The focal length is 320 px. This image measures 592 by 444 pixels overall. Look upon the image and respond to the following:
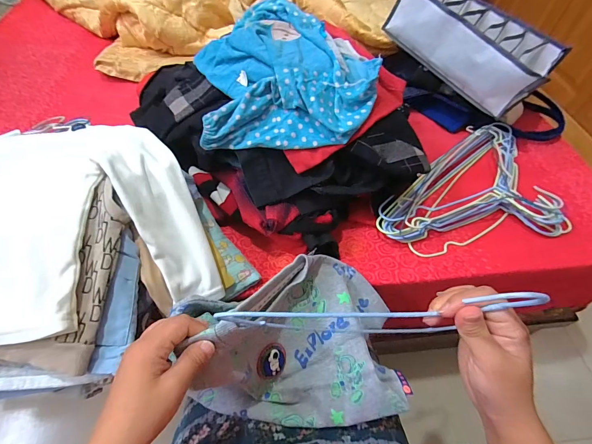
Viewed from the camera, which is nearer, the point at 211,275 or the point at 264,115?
the point at 211,275

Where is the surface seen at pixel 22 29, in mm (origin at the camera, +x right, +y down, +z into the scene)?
(-865, -608, 963)

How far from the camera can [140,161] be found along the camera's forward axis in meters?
0.413

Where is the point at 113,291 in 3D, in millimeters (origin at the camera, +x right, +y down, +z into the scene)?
(-214, 81, 367)

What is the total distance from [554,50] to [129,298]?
93.5 centimetres

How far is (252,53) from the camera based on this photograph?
50.3cm

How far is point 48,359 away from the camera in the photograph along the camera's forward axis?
33.5 cm

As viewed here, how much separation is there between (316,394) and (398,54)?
794 mm

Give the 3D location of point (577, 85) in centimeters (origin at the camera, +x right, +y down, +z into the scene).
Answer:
(132.2, -64.6, 153.5)

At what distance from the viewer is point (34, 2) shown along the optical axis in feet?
3.561

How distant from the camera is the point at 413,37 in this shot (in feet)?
2.415

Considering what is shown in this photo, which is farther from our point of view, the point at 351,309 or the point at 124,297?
the point at 351,309

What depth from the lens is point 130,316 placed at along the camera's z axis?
37.3 centimetres

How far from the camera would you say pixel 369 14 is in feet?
3.804

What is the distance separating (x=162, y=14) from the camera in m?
0.802

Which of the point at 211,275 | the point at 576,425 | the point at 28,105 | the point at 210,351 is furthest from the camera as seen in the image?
the point at 576,425

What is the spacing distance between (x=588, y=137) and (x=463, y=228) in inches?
56.32

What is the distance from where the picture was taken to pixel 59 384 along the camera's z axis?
36.0 cm

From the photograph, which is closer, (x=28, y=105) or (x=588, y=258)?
(x=588, y=258)

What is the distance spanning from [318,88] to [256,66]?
0.360 feet

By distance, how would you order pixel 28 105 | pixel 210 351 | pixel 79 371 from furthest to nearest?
pixel 28 105 → pixel 79 371 → pixel 210 351

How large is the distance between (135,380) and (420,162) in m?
0.455

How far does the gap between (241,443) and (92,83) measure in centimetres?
89.3
